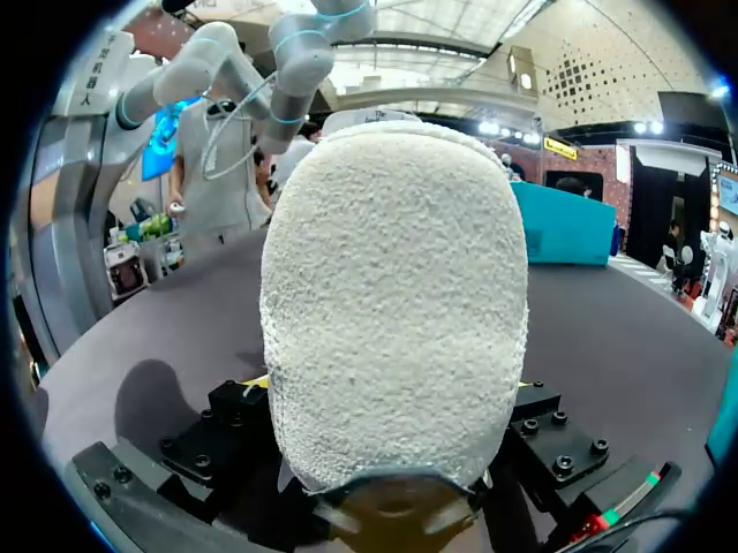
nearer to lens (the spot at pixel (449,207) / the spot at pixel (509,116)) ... spot at pixel (449,207)
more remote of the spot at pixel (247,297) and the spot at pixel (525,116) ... spot at pixel (525,116)
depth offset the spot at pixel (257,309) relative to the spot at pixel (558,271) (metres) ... -0.118
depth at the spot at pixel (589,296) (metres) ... 0.250
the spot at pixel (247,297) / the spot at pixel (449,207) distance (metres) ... 0.268
